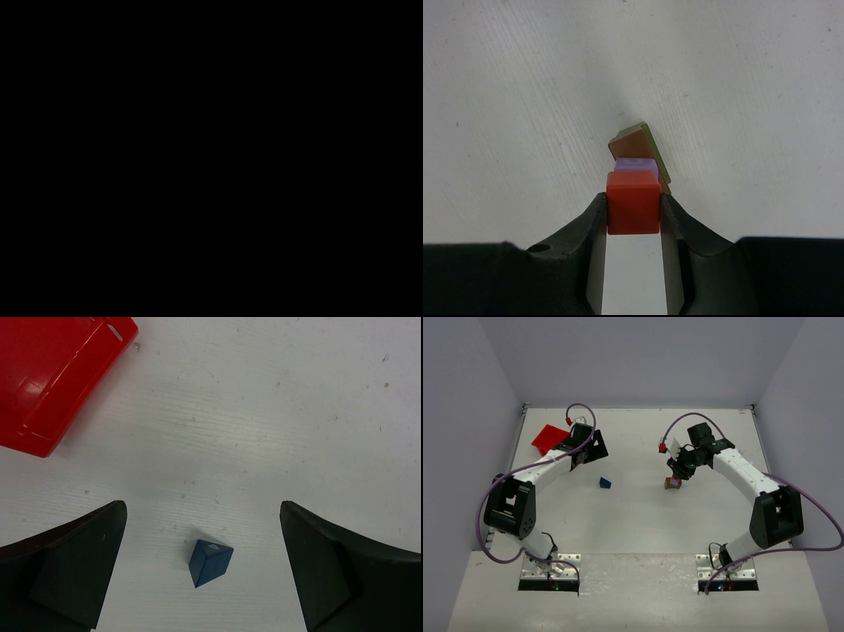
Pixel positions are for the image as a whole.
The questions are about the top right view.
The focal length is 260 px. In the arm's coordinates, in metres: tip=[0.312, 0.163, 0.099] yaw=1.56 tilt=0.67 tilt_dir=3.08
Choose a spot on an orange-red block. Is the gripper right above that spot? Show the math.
Orange-red block: at (633, 202)
Spot straight below the gripper: (636, 192)
Gap right in the picture ≈ -0.002 m
Gap up in the picture ≈ -0.002 m
Picture right, in the arm's axes = (cos(yaw), sin(yaw)) = (cos(1.56), sin(1.56)) = (0.011, 1.000)
Picture up, in the arm's axes = (-sin(yaw), cos(yaw)) = (-1.000, 0.011)
Move = gap right · picture right + gap up · picture up = -0.002 · (0.011, 1.000) + (-0.002) · (-1.000, 0.011) = (0.002, -0.002) m
New position = tip + move = (0.312, 0.163) + (0.002, -0.002) = (0.314, 0.161) m
Length of the move = √(0.002² + (-0.002)²) = 0.003 m
Lined up (within 0.02 m)? 0.003 < 0.02, so yes
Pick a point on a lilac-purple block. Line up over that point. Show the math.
Lilac-purple block: at (634, 164)
Spot straight below the gripper: (636, 192)
Gap right in the picture ≈ 0.000 m
Gap up in the picture ≈ 0.010 m
Picture right, in the arm's axes = (cos(yaw), sin(yaw)) = (cos(1.56), sin(1.56)) = (0.011, 1.000)
Picture up, in the arm's axes = (-sin(yaw), cos(yaw)) = (-1.000, 0.011)
Move = gap right · picture right + gap up · picture up = 0.000 · (0.011, 1.000) + 0.010 · (-1.000, 0.011) = (-0.010, 0.000) m
New position = tip + move = (0.312, 0.163) + (-0.010, 0.000) = (0.302, 0.163) m
Length of the move = √((-0.010)² + 0.000²) = 0.010 m
Lined up already (within 0.02 m)? 0.010 < 0.02, so yes
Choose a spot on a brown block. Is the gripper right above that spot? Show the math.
Brown block: at (632, 143)
Spot straight below the gripper: (636, 192)
Gap right in the picture ≈ -0.001 m
Gap up in the picture ≈ 0.021 m
Picture right, in the arm's axes = (cos(yaw), sin(yaw)) = (cos(1.56), sin(1.56)) = (0.011, 1.000)
Picture up, in the arm's axes = (-sin(yaw), cos(yaw)) = (-1.000, 0.011)
Move = gap right · picture right + gap up · picture up = -0.001 · (0.011, 1.000) + 0.021 · (-1.000, 0.011) = (-0.021, -0.001) m
New position = tip + move = (0.312, 0.163) + (-0.021, -0.001) = (0.291, 0.162) m
Length of the move = √((-0.021)² + (-0.001)²) = 0.021 m
Lined up (within 0.02 m)? 0.021 ≥ 0.02, so no
